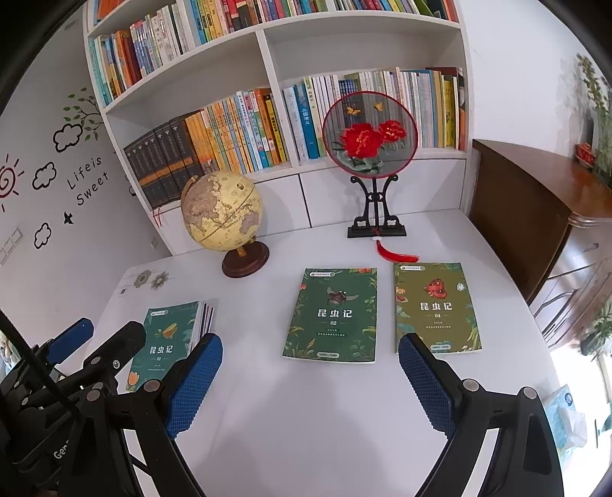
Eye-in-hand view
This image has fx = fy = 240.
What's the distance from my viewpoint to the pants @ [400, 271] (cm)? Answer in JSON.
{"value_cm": null}

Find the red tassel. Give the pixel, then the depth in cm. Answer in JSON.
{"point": [393, 255], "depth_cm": 53.6}

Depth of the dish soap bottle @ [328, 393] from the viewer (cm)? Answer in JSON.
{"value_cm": null}

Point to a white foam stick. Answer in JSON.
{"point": null}

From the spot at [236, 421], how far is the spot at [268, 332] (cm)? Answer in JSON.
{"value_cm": 19.1}

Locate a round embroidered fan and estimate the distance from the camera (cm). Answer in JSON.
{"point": [369, 132], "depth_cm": 42.7}

